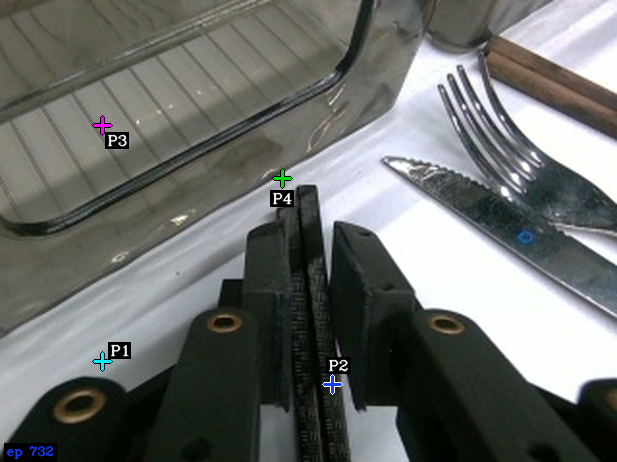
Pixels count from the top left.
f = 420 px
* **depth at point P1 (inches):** 3.9
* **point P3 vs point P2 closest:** point P2
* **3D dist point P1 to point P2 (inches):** 2.2
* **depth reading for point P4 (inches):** 5.0
